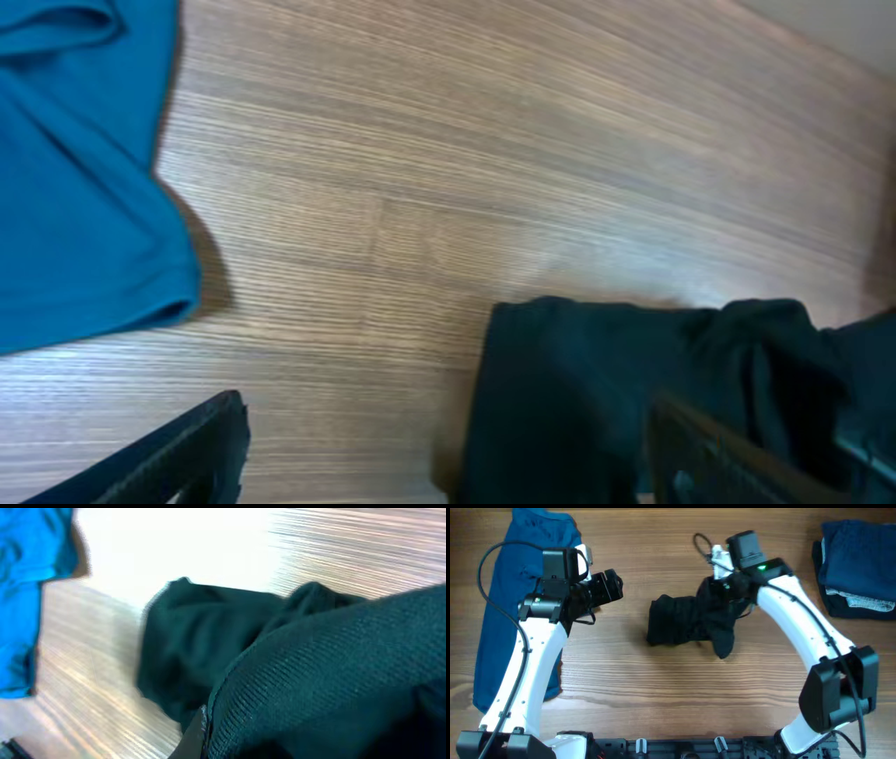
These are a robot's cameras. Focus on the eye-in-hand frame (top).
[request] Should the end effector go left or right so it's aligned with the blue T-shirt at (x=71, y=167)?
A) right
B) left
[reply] B) left
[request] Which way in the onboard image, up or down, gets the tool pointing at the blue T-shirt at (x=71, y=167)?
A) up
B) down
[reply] A) up
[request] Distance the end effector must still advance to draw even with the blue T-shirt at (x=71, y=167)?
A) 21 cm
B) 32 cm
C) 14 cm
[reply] C) 14 cm
